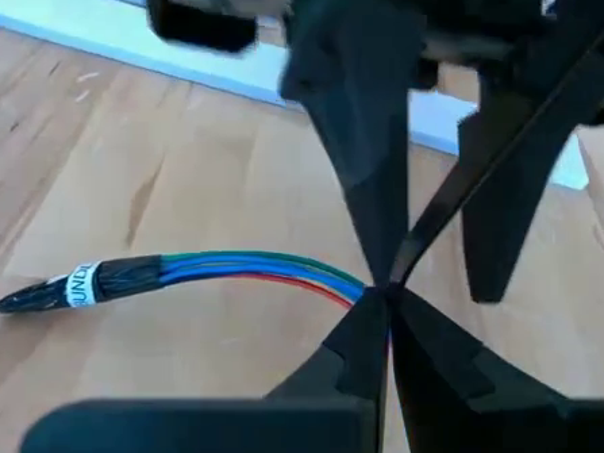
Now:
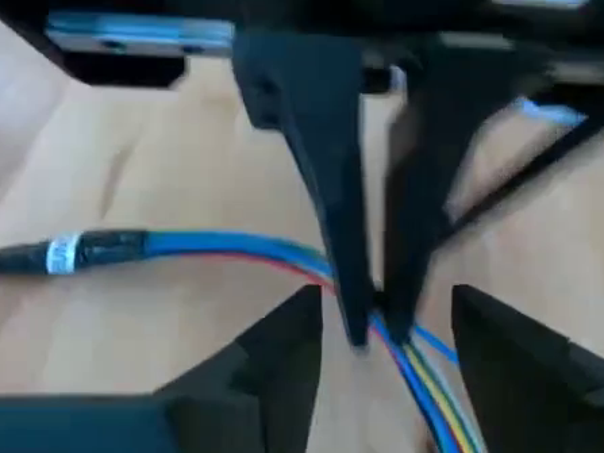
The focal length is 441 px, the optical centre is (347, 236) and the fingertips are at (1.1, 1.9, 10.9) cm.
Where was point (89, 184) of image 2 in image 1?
[113, 216]
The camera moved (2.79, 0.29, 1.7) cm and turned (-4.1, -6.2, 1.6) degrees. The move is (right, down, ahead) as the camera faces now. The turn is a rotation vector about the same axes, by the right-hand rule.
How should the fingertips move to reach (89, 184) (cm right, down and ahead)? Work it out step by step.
Same point in image 1: (113, 216)
Lens distortion: small
Without the rotation = (113, 216) rotated by (4.1, 6.2, -1.6) degrees = (169, 192)
Parallax in x = 169 - 89 = 80 px
Pixels from centre = 169 - 347 = -178 px
Depth = (focal length * move right - pixels from centre * move ahead) / parallax = (441 * 2.79 - (-178) * 1.7) / 80 = (1230.39 - (-302.6)) / 80 = 1532.99 / 80 = 19.2 cm
Right of the camera = (x - centre x) * depth / focal length = (89 - 347) * 19.2 / 441 = -11.2 cm
Down from the camera = (y - centre y) * depth / focal length = (184 - 236) * 19.2 / 441 = -2.3 cm
From the fingertips = (right, down, depth) - fingertips = (-11.2, -2.3, 19.2) - (1.1, 1.9, 10.9) = (-12.3, -4.2, 8.3) cm
Would closing now pinch that exact spot? no
